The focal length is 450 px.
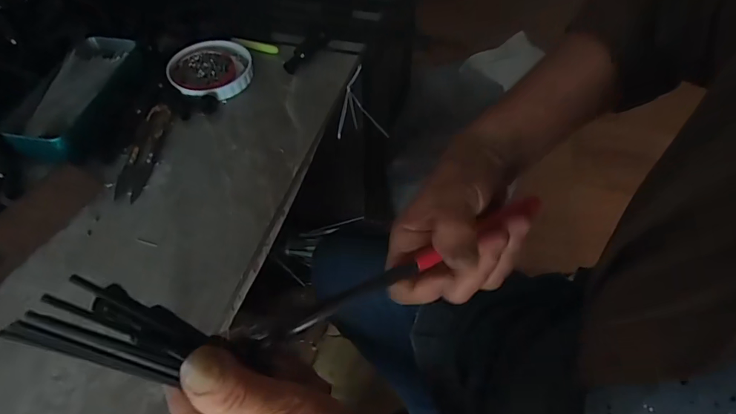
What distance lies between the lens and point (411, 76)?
34.13 inches

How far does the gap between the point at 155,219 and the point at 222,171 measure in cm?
7.3

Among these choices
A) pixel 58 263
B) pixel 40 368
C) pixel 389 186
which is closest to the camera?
pixel 40 368

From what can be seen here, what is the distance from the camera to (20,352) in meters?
0.315

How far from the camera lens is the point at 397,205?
3.714 feet

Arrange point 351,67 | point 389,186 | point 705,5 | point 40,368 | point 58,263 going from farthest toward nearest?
1. point 389,186
2. point 351,67
3. point 58,263
4. point 40,368
5. point 705,5

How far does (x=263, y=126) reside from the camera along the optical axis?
0.450 metres

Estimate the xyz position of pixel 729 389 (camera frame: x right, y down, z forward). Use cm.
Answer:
(15.0, 7.6, 18.5)

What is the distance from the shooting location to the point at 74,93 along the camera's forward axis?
0.449m

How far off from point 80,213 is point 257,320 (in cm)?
76.0

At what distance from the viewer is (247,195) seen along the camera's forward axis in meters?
0.401

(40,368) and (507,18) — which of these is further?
(507,18)

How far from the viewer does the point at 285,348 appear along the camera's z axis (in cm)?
110.6

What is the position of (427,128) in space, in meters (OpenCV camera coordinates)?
(0.135, -0.177, 1.009)

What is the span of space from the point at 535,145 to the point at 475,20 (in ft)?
1.881

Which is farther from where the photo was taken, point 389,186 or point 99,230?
point 389,186

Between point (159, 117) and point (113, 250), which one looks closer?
point (113, 250)

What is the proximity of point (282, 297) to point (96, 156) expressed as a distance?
800 millimetres

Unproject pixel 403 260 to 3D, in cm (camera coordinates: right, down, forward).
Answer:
(2.3, 3.4, 29.0)

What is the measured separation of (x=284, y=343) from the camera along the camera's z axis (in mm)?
1077

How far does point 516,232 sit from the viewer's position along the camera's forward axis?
10.74 inches

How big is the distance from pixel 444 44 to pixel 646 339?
70.9 centimetres

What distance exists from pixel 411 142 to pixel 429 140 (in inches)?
1.85
